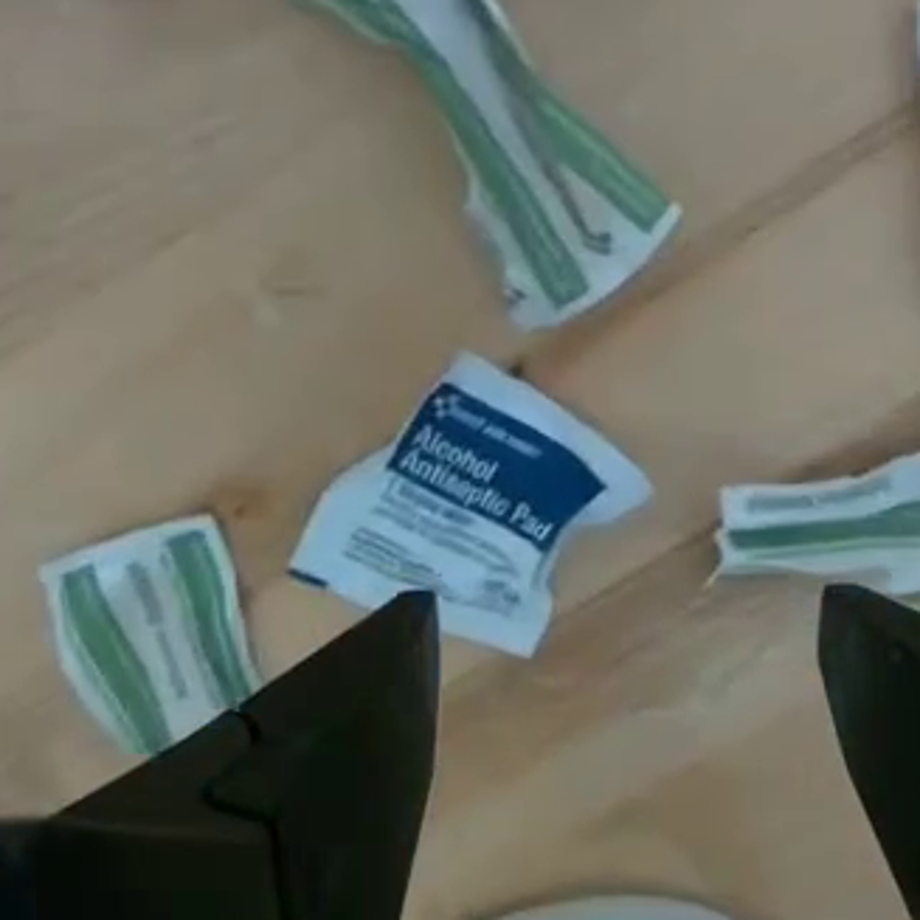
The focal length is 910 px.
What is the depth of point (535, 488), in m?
0.162
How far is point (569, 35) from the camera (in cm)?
13.7
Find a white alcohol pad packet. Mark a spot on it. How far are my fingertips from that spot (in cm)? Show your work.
Where the fingertips would meet: pixel (623, 618), depth ≈ 11.0 cm
White alcohol pad packet: pixel (471, 502), depth ≈ 16.2 cm
Forward = object depth - fingertip depth = 16.2 - 11.0 = 5.2 cm
Right of the fingertips ≈ -2.2 cm
Down from the fingertips ≈ -1.1 cm
Distance = sqrt(forward^2 + right^2 + down^2) = sqrt(5.2^2 + (-2.2)^2 + (-1.1)^2) = 5.8 cm
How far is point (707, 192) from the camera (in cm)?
14.8
